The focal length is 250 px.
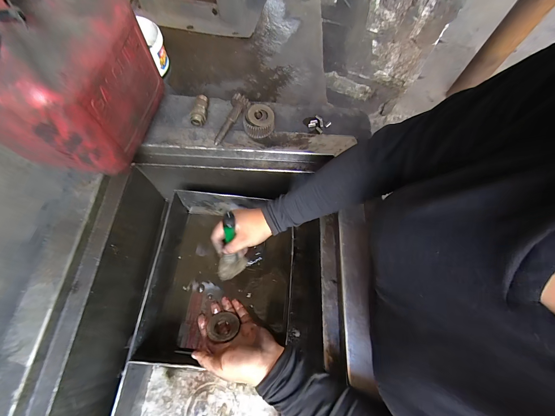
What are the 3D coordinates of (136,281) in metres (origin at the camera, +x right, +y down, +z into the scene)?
(-0.314, 0.164, 0.565)

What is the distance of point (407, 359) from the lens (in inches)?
8.64

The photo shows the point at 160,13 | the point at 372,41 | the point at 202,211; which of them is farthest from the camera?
the point at 372,41

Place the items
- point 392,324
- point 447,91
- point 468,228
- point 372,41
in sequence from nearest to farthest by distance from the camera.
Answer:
point 468,228 → point 392,324 → point 372,41 → point 447,91

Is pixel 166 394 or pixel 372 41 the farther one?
pixel 372 41

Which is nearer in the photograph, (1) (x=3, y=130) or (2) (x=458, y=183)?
(2) (x=458, y=183)

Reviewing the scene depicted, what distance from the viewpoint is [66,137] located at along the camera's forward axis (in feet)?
1.133

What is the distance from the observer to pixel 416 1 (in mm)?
1001

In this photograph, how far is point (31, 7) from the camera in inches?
13.12

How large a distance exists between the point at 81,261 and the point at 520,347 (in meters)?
0.557

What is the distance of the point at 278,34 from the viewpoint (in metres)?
0.844

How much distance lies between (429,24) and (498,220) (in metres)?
1.235

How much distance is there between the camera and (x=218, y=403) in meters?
0.494

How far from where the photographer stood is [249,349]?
1.115 feet

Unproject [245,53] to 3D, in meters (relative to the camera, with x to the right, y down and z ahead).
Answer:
(-0.100, -0.490, 0.805)

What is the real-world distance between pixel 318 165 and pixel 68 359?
0.531 metres

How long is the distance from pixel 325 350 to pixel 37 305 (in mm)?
440

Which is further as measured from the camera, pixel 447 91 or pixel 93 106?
pixel 447 91

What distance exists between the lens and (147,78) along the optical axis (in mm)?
450

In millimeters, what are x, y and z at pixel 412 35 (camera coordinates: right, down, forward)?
(588, -751, 1102)

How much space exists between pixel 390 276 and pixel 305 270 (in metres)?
0.369

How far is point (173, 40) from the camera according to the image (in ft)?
2.500

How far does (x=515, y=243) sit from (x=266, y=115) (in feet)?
1.405
